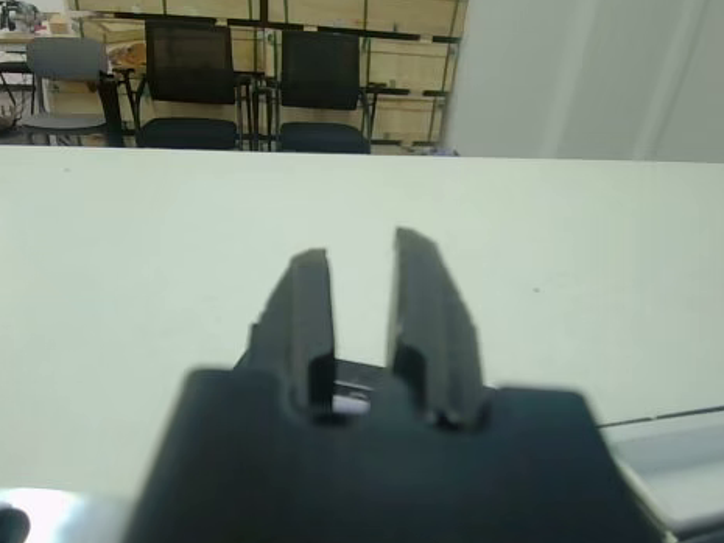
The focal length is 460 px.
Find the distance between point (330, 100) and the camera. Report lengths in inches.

89.8

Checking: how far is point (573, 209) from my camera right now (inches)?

19.0

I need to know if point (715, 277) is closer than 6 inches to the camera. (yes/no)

no

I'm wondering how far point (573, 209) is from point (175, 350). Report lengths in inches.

16.5

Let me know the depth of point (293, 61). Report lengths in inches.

86.9

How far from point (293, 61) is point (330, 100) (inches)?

9.5

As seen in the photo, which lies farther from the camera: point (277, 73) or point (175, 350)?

point (277, 73)

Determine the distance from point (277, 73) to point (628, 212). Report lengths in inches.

82.3

